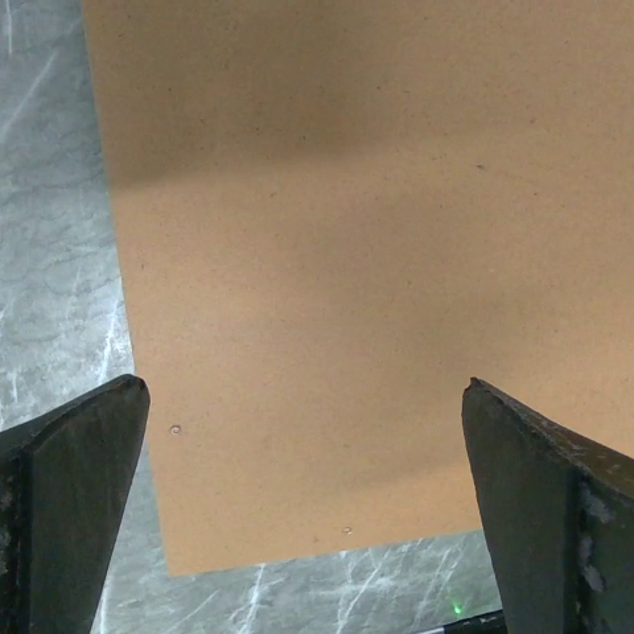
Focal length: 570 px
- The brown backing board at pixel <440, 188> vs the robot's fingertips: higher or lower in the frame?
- In the frame, the brown backing board at pixel <440, 188> appears higher than the robot's fingertips.
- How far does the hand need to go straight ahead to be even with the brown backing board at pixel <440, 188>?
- 11.6 centimeters or so.
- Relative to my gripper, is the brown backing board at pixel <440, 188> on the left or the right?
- For the brown backing board at pixel <440, 188>, it's right.
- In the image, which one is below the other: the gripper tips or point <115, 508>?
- Point <115, 508> appears below the gripper tips in the image.
